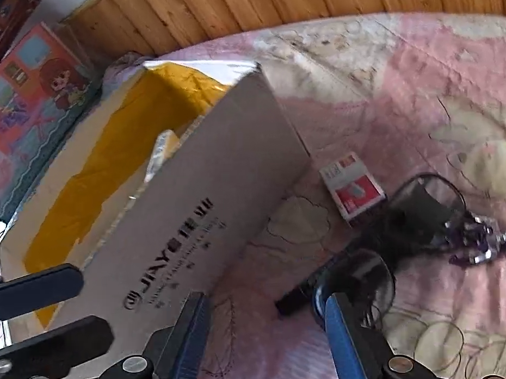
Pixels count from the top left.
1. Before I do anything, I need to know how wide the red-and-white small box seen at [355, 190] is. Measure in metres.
0.036m
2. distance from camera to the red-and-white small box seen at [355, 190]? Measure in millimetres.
258mm
